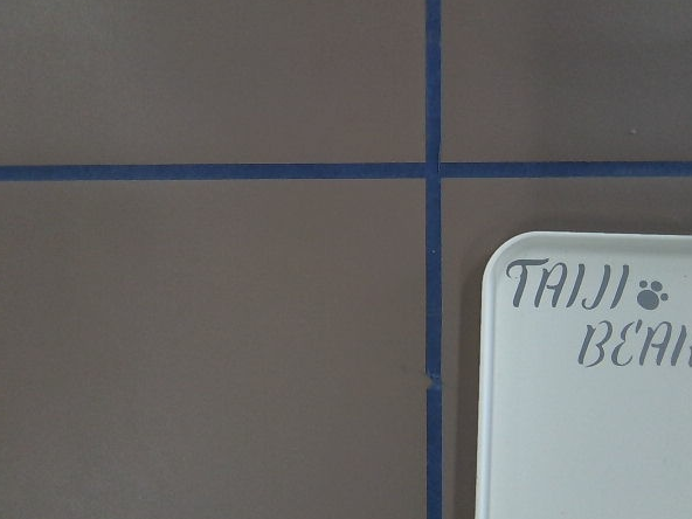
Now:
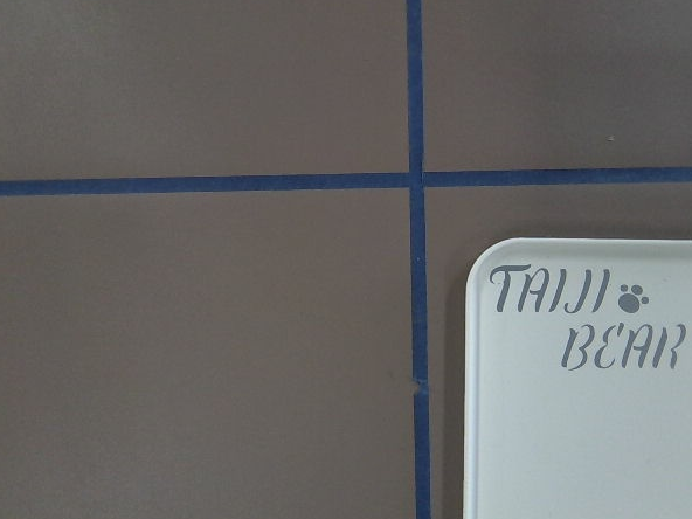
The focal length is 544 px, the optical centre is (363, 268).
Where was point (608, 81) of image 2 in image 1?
[631, 71]
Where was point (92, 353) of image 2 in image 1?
[100, 342]
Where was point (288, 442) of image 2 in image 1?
[298, 436]
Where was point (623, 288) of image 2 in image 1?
[642, 284]
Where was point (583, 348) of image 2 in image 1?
[600, 345]
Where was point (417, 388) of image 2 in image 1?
[430, 383]
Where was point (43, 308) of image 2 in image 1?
[51, 295]
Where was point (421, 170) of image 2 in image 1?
[438, 160]
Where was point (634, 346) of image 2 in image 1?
[652, 344]
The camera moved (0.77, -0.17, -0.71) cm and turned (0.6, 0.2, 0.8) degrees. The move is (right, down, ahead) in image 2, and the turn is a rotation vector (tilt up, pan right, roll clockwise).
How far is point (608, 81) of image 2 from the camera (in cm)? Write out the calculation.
Match in image 1: (631, 71)
Lens distortion: small
With the camera's turn undone = (631, 71) rotated by (-0.6, -0.2, -0.8) degrees = (625, 74)
Parallax in x = 625 - 608 = 17 px
Pixels from centre = 625 - 363 = 262 px
Depth = (focal length × move right - pixels from centre × move ahead) / parallax = (544 × 0.77 - 262 × (-0.71)) / 17 = (418.88 - (-186.02)) / 17 = 604.9 / 17 = 35.6 cm
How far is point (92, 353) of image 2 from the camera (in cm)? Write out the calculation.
Match in image 1: (100, 342)
Lens distortion: small
With the camera's turn undone = (100, 342) rotated by (-0.6, -0.2, -0.8) degrees = (98, 352)
Parallax in x = 98 - 92 = 6 px, too small to triangulate
Depth by eye ≈ 36.1 cm
